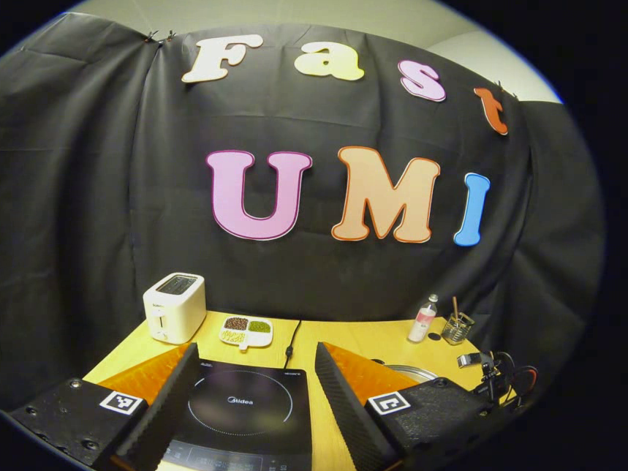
The distance from the camera to the spot at pixel column 223, row 407 is 27.0 cm.
Relative to the camera, the spot at pixel column 266, row 298 sits at a depth of 69.5 cm.
The distance from the spot at pixel column 170, row 278 to the spot at pixel column 266, row 298 is 30.3 cm.
The distance from the camera to the spot at pixel column 214, row 126 comes out to 55.0 cm.
